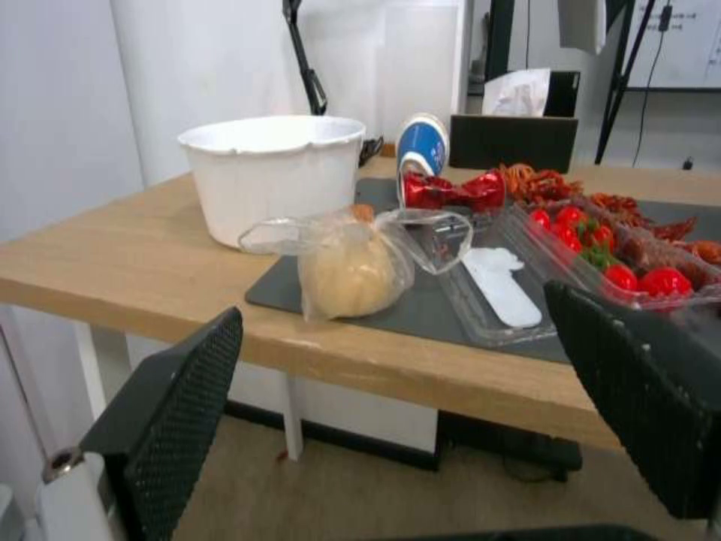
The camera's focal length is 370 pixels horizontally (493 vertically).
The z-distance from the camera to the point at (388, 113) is 83.4 centimetres.
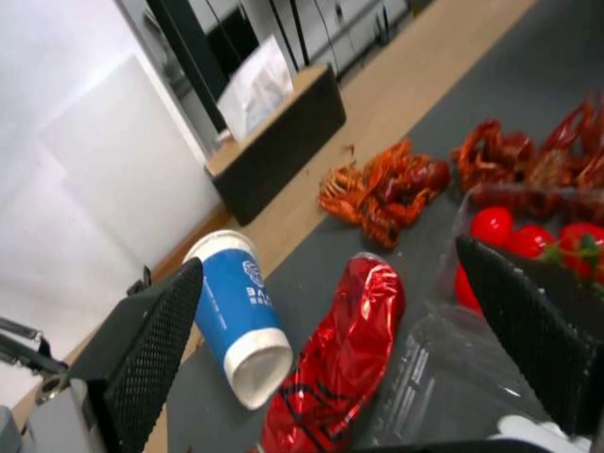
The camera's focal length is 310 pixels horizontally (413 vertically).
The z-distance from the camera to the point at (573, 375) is 6.8 centimetres.
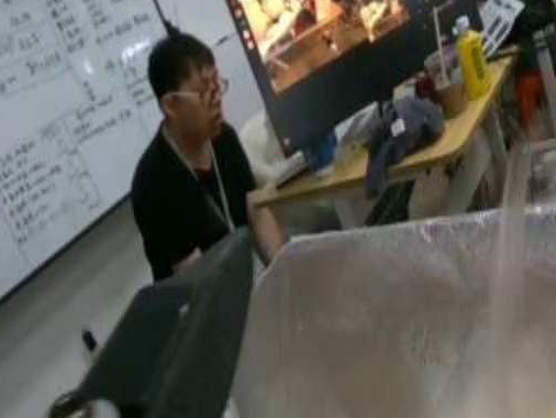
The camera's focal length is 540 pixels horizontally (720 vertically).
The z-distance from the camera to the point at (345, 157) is 147.3 centimetres.
